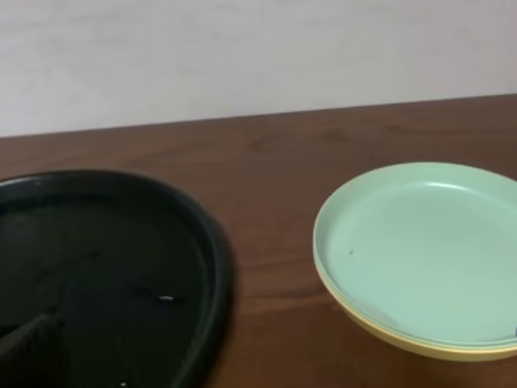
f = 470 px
- Please say if the yellow rim beneath near (422, 345) is on the left or right of the tool. Answer in JSON.
- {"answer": "right"}
- distance camera the yellow rim beneath near (422, 345)
I need it in cm. Answer in JSON.
- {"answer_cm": 27}
